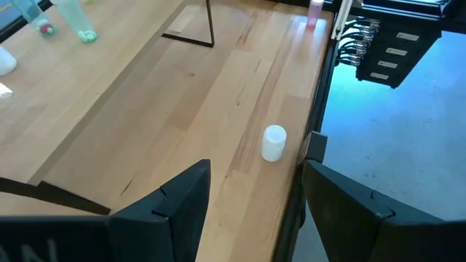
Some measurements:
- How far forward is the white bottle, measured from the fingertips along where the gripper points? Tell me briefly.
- Close to 8.1 inches.
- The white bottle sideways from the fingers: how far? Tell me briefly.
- It's 1.7 inches to the right.
